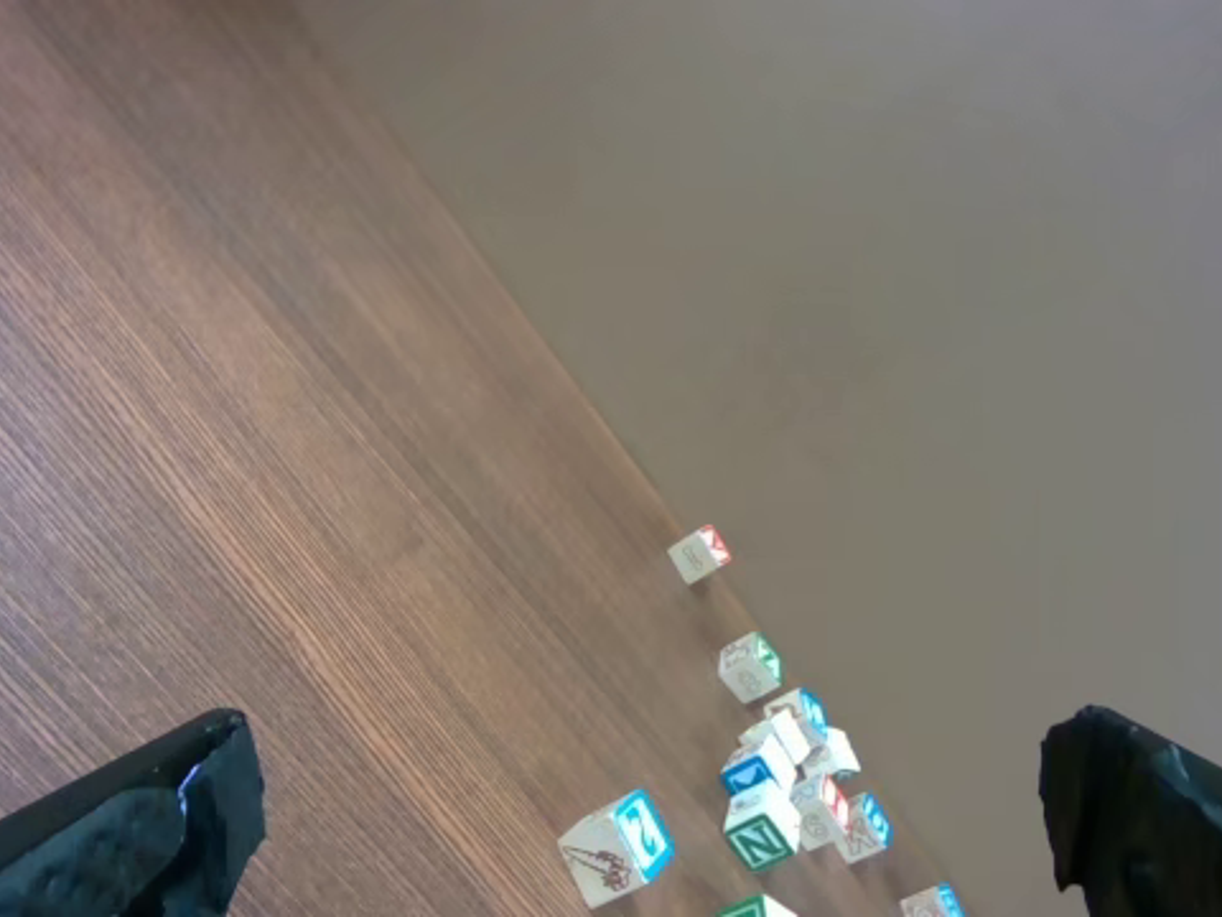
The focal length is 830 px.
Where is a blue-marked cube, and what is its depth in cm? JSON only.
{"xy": [617, 841], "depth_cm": 32.3}
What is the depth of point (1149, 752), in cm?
8.1
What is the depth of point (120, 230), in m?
0.328
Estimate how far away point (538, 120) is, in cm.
60.0
